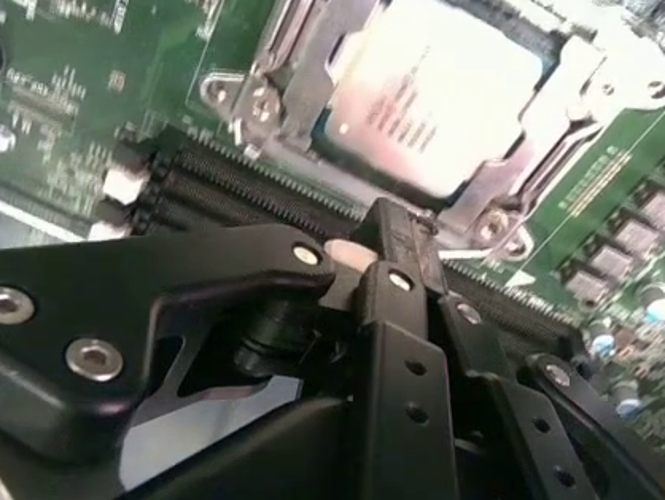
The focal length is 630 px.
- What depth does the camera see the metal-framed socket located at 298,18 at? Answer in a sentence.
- By my estimate, the metal-framed socket located at 298,18 is 15 cm from the camera.
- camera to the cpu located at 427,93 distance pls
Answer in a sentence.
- The picture puts the cpu located at 427,93 at a depth of 15 cm.
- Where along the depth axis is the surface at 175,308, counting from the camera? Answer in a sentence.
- From where the picture was taken, the surface at 175,308 is about 9 cm away.
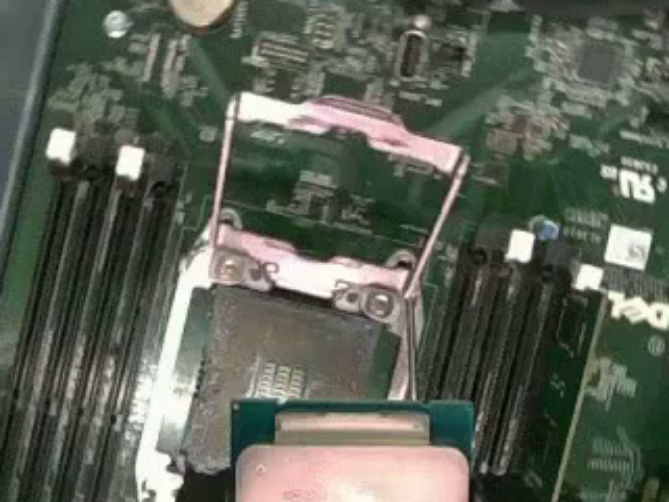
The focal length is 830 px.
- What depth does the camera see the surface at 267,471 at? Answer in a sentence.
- By my estimate, the surface at 267,471 is 15 cm from the camera.
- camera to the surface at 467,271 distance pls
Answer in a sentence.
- The picture puts the surface at 467,271 at a depth of 27 cm.
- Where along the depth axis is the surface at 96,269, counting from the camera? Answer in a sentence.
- From where the picture was taken, the surface at 96,269 is about 26 cm away.
